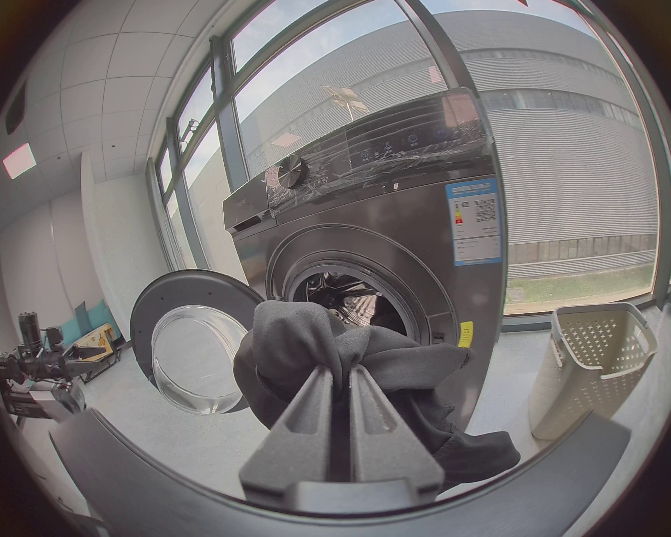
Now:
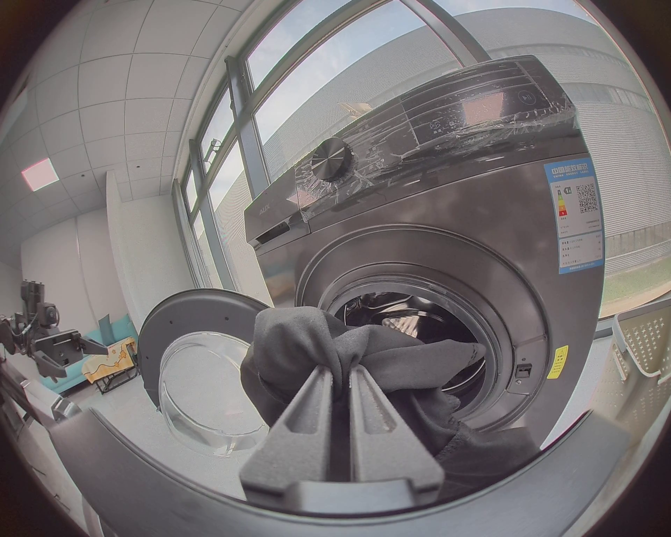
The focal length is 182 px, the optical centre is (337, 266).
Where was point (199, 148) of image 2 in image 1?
[176, 126]
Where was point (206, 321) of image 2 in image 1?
[193, 297]
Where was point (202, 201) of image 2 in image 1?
[177, 181]
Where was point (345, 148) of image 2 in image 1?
[302, 164]
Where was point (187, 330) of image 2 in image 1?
[176, 305]
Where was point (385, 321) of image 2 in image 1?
[346, 300]
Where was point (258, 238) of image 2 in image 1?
[235, 227]
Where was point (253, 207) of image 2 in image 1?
[231, 200]
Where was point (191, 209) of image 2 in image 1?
[165, 188]
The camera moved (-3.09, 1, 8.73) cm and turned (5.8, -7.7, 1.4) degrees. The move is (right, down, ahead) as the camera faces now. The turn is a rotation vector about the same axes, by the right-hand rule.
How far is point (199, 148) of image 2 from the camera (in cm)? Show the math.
Same point in image 1: (176, 126)
Lens distortion: too large to triangulate
Estimated depth: about 210.1 cm
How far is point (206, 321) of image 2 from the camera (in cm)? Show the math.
Same point in image 1: (193, 297)
Lens distortion: too large to triangulate
Estimated depth: about 30.8 cm
